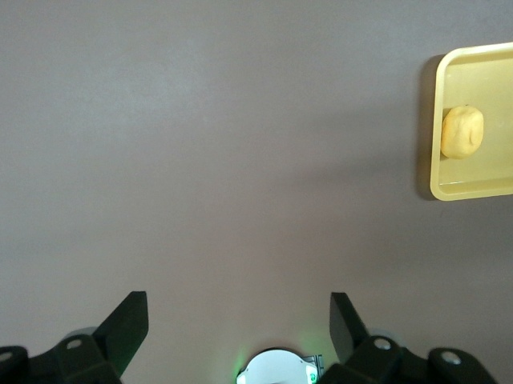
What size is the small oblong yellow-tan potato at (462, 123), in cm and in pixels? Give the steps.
True size ≈ 9.0 cm
Endpoints: (460, 158), (464, 105)
Size in the image = √((464 − 460)² + (158 − 105)²) = 53 px
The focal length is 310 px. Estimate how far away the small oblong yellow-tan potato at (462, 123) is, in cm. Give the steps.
Distance = focal length × true size ÷ size in the image = 310 × 9.0 ÷ 53 = 52.6 cm
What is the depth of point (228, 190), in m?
0.60
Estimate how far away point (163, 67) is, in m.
0.53
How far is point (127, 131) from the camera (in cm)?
56.3
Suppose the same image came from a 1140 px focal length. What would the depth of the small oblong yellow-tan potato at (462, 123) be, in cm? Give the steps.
Distance = focal length × true size ÷ size in the image = 1140 × 9.0 ÷ 53 = 193.6 cm
